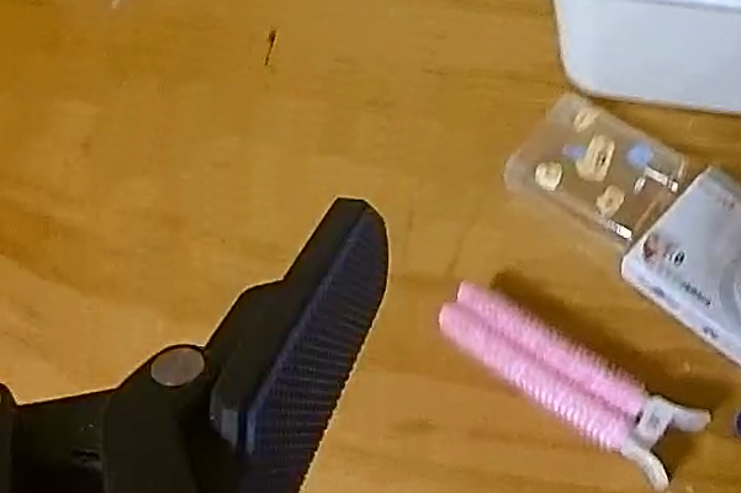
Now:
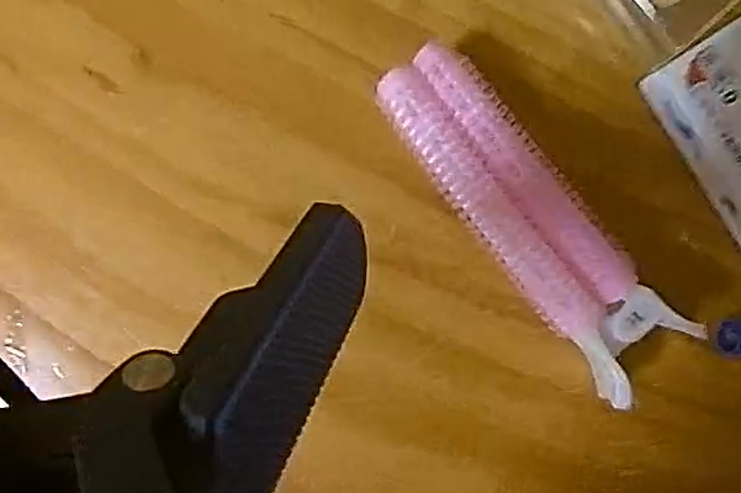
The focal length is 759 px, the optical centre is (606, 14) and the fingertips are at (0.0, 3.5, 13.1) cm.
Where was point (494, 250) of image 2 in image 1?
[544, 403]
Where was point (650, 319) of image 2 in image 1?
[665, 418]
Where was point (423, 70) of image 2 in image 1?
[465, 302]
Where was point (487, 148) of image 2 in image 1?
[521, 339]
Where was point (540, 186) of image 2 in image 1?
[564, 353]
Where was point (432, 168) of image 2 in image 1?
[487, 363]
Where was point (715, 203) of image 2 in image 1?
[699, 334]
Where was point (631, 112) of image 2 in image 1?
[620, 292]
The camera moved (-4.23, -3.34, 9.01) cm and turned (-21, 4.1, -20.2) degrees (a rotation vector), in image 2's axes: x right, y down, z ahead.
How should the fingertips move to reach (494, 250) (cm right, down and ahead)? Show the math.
In image 1: (544, 403)
Lens distortion: too large to triangulate
Depth by eye: about 18.0 cm
Right of the camera: about -2.8 cm
Down from the camera: about 5.9 cm
From the fingertips = (right, down, depth) - fingertips = (-2.8, 5.9, 18.0) - (0.0, 3.5, 13.1) = (-2.8, 2.4, 4.9) cm
Would the fingertips close on that exact spot? no
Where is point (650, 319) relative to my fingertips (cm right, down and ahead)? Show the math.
In image 1: (665, 418)
Lens distortion: too large to triangulate
Depth by eye: about 18.1 cm
Right of the camera: about 1.1 cm
Down from the camera: about 7.7 cm
From the fingertips = (right, down, depth) - fingertips = (1.1, 7.7, 18.1) - (0.0, 3.5, 13.1) = (1.1, 4.2, 5.0) cm
Would the fingertips close on that exact spot? no
